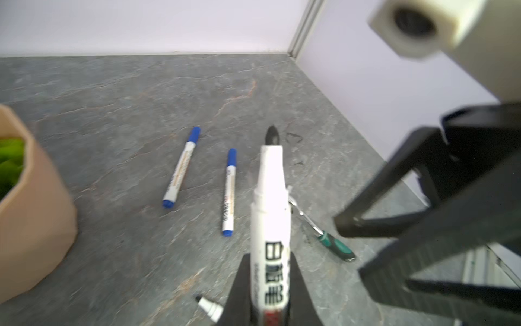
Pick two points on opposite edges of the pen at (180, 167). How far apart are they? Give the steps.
Actual size: about 13.6 cm
Edge pixels: (166, 208), (196, 126)
Apparent size = sqrt((196 - 166)^2 + (208 - 126)^2) = 87 px
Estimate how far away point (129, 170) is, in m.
0.255
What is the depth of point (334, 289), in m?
0.269
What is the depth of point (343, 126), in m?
0.517
